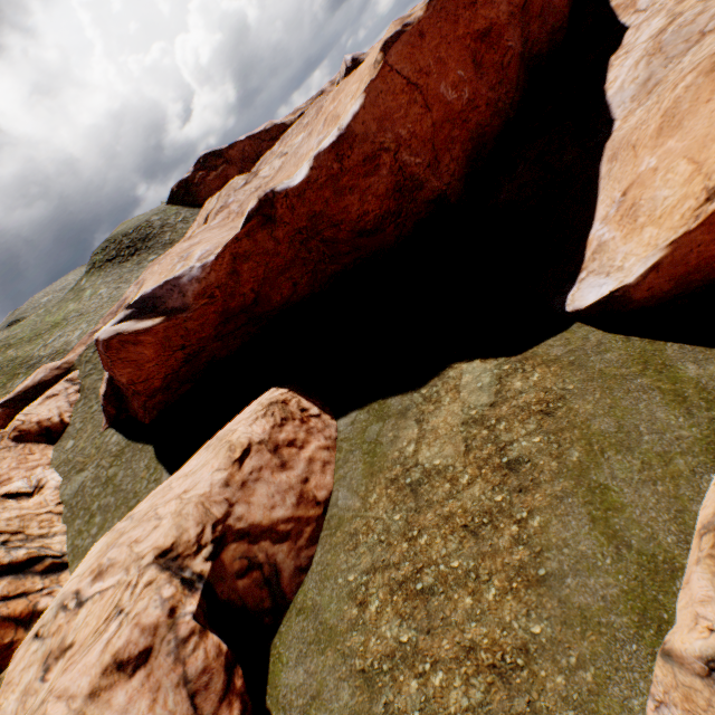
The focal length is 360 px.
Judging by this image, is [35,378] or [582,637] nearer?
[582,637]

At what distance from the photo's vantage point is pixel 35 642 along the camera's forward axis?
10258 mm

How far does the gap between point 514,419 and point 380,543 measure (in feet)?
18.7

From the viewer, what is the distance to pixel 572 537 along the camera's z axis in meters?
8.77

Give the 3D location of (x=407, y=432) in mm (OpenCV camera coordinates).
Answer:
(1799, 2729, 12938)

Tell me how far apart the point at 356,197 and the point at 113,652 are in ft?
60.4

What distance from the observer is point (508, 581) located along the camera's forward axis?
8742 millimetres

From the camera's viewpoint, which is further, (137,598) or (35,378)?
(35,378)

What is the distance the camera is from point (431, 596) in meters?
9.23

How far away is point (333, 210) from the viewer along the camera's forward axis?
58.3 feet

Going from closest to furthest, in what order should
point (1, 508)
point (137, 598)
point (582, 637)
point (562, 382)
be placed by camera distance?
point (582, 637)
point (137, 598)
point (562, 382)
point (1, 508)

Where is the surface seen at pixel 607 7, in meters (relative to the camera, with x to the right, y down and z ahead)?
(15.08, -21.16, 21.59)

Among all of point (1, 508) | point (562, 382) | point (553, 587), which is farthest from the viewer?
point (1, 508)

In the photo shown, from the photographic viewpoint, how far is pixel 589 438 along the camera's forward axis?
398 inches

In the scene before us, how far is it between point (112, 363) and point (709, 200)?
24.2 m

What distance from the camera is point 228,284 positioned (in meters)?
18.2

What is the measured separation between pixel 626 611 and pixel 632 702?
1470 mm

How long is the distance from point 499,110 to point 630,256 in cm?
1523

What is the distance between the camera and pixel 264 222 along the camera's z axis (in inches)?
681

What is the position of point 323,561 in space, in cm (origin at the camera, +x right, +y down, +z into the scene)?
(-107, 639, 1120)

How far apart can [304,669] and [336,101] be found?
24584 mm

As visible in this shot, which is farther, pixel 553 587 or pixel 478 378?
pixel 478 378

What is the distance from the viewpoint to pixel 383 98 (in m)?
16.1
